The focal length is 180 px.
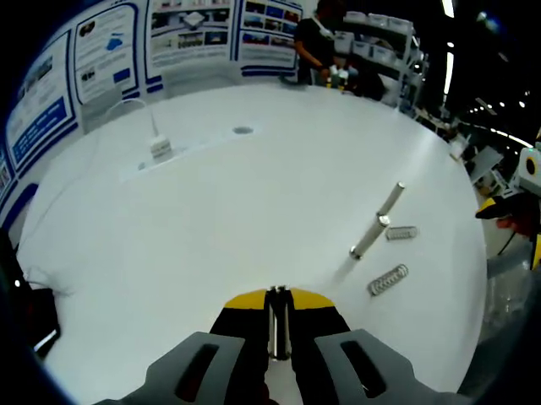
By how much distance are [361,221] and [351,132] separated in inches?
12.70

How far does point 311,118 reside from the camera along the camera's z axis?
44.6 cm

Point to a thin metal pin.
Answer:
(276, 324)

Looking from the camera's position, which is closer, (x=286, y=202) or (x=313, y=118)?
(x=286, y=202)

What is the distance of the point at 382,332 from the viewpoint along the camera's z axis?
4.34 inches

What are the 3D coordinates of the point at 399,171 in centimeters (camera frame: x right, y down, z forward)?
(26.7, -7.4, 30.7)

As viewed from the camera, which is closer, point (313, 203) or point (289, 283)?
point (289, 283)

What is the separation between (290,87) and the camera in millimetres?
795

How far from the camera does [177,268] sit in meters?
0.141

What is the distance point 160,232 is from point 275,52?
249.1 centimetres

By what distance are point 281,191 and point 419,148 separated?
2.042ft

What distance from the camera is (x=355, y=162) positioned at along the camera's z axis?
0.301m

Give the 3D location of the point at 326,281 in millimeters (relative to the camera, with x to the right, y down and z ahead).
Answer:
(48, 68, 148)

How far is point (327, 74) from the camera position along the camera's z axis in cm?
103.1

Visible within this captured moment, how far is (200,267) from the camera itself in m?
0.146

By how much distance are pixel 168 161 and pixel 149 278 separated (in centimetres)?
19.7

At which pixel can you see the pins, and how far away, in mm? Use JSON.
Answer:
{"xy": [371, 237], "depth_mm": 140}

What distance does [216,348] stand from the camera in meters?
0.048

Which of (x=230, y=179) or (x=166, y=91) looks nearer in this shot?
(x=230, y=179)
